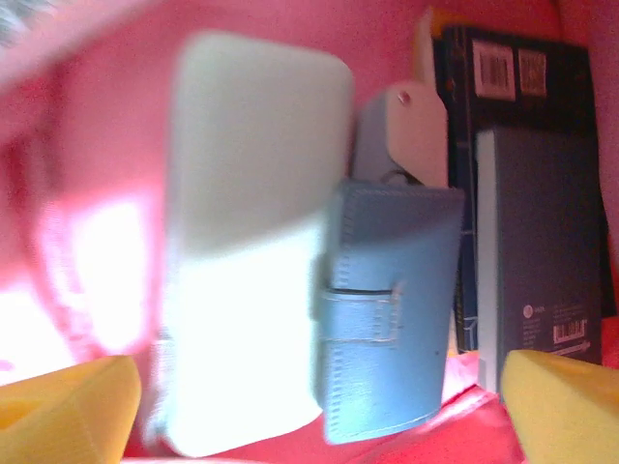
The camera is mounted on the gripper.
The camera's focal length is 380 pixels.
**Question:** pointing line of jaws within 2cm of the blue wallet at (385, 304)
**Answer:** Nope.

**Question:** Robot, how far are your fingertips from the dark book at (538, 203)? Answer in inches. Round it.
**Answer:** 7

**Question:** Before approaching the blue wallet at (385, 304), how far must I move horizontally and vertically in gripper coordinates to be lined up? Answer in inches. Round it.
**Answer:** right by 1 and down by 1

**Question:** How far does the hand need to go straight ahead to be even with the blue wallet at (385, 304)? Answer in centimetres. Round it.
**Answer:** 6

